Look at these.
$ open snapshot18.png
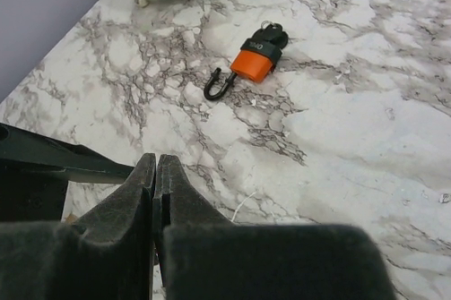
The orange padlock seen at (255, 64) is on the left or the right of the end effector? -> right
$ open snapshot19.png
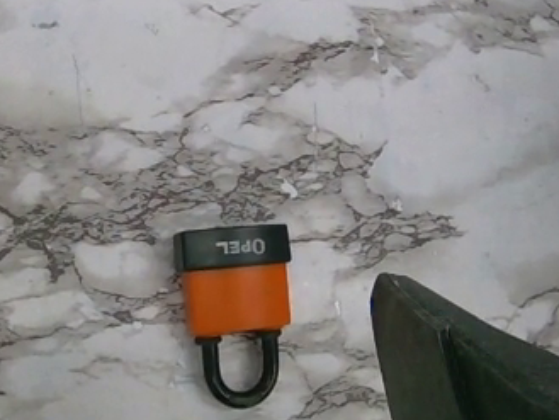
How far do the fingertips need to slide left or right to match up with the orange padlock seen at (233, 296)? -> right by 0.7 inches
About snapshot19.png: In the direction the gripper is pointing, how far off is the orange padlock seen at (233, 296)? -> 2.3 inches
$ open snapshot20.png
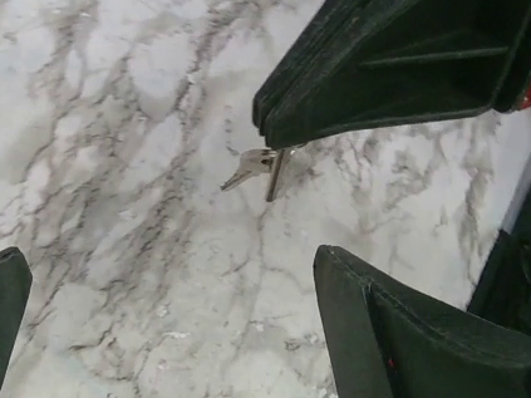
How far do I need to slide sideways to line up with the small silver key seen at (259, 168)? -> right by 1.3 inches
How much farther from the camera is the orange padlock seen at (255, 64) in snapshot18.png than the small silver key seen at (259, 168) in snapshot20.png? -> 7.5 inches
